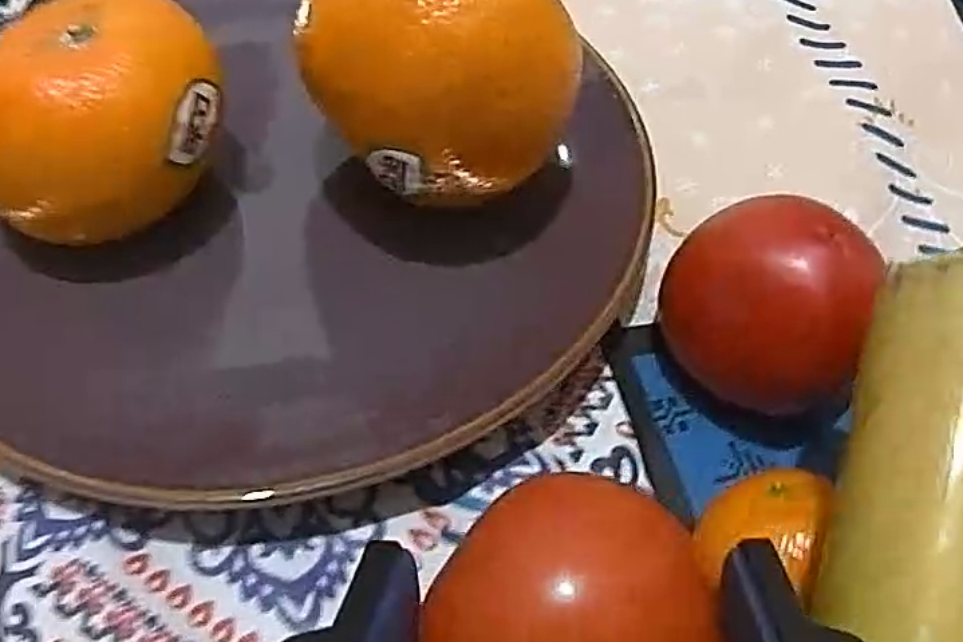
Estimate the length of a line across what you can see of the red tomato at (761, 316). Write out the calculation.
True size ≈ 4.5 cm
Edge pixels: (734, 405), (798, 196)
Apparent size = √((798 - 734)² + (405 - 196)²) = 219 px
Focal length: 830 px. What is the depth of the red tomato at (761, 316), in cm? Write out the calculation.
Distance = focal length · true size / apparent size = 830 · 4.5 / 219 = 17.1 cm
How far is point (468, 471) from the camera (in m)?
0.157
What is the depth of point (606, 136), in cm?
20.7
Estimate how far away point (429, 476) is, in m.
0.154
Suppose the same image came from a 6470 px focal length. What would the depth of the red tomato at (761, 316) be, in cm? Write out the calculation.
Distance = focal length · true size / apparent size = 6470 · 4.5 / 219 = 132.9 cm
